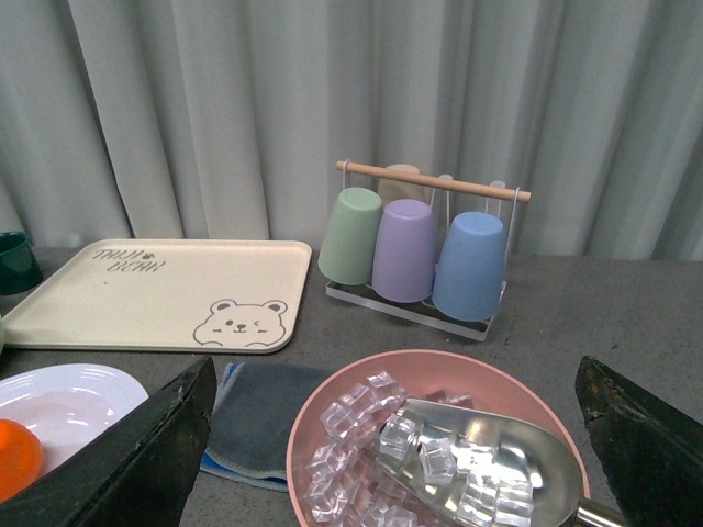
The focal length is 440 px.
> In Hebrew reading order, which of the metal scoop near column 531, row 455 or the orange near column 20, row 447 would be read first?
The metal scoop.
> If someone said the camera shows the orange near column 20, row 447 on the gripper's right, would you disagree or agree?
Disagree.
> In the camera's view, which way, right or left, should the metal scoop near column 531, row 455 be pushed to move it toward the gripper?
Left.
